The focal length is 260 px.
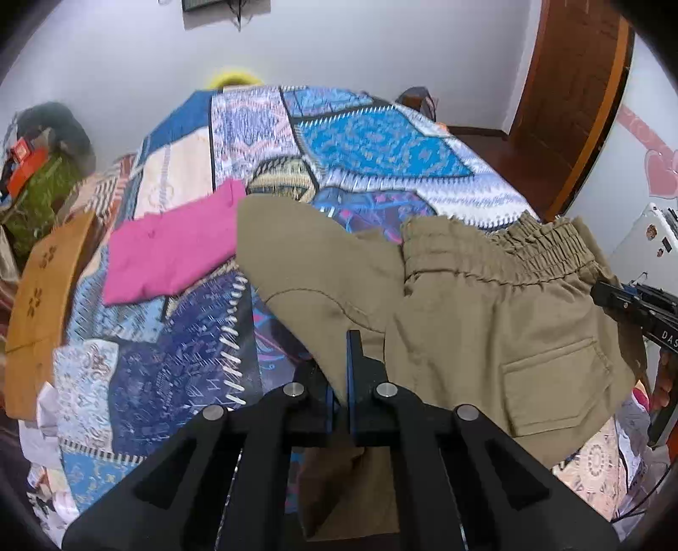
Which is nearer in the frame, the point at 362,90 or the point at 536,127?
the point at 362,90

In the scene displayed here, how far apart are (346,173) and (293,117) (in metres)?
0.283

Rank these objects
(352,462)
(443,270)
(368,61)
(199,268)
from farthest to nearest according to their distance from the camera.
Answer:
1. (368,61)
2. (199,268)
3. (443,270)
4. (352,462)

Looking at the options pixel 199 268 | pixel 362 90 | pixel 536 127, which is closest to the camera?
pixel 199 268

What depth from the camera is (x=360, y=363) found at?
0.273 ft

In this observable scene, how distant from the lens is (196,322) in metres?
0.189

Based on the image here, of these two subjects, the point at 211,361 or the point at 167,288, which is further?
the point at 167,288

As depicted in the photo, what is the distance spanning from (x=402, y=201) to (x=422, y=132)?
0.258 m

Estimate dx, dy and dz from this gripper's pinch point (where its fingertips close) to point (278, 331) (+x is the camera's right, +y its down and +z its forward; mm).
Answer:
(-43, 5, 44)

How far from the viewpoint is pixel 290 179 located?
312 millimetres

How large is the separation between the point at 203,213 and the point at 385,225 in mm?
261

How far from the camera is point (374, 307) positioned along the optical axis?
12.6 cm

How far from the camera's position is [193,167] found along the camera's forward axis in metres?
0.396

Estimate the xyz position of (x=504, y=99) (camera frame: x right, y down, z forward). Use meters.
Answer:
(1.347, -1.430, 1.461)

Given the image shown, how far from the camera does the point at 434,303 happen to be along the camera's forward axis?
0.453ft

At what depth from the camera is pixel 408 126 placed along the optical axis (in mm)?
431

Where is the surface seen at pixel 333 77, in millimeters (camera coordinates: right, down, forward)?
(-36, -1049, 1104)

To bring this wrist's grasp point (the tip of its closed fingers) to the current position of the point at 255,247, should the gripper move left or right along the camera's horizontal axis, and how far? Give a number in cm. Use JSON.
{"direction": "left", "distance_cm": 3.8}

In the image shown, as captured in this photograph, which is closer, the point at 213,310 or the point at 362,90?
the point at 213,310

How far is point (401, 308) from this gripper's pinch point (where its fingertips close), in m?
0.036

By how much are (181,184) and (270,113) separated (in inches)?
9.32

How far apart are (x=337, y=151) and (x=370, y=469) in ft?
1.262

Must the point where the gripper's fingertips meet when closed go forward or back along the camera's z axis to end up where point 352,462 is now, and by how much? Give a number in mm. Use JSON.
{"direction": "back", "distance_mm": 43}

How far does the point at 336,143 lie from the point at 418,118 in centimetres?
21.1

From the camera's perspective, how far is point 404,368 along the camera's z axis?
0.116 m

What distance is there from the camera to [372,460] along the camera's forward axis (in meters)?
0.088

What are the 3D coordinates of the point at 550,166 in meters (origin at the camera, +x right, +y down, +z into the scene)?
(1.628, -0.834, 1.401)
